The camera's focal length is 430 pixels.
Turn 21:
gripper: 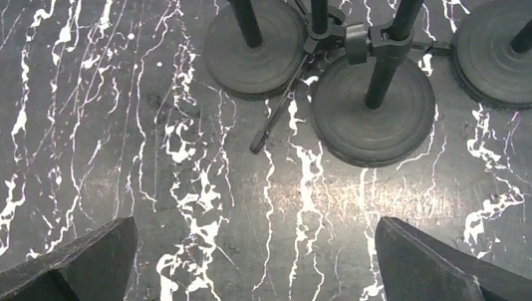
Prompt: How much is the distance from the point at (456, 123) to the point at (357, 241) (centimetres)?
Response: approx. 14.4 cm

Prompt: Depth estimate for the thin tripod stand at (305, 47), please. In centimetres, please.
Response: approx. 40.4 cm

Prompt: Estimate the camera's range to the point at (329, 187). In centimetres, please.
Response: approx. 41.2 cm

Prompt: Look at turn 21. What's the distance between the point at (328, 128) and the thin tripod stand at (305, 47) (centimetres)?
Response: approx. 7.8 cm

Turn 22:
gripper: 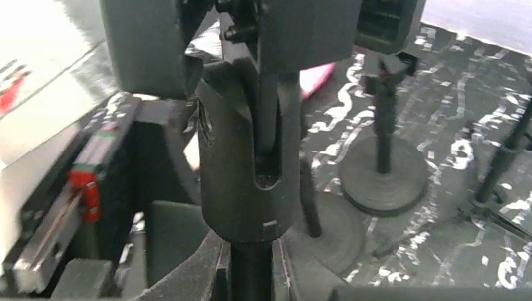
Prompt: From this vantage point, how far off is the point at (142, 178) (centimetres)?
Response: approx. 17.8 cm

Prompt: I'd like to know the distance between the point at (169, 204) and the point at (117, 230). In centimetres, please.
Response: approx. 2.8 cm

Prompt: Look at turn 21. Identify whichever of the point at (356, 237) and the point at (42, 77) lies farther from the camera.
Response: the point at (42, 77)

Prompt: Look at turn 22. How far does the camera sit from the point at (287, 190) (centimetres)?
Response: approx. 9.5 cm

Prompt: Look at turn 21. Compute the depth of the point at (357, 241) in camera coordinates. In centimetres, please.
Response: approx. 39.8 cm

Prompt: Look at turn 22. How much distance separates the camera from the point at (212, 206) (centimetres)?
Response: approx. 9.9 cm

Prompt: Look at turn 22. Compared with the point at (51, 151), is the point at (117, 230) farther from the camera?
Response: yep

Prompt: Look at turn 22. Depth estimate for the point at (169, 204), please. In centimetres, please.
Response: approx. 18.4 cm

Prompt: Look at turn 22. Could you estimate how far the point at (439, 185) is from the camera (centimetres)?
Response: approx. 52.1 cm

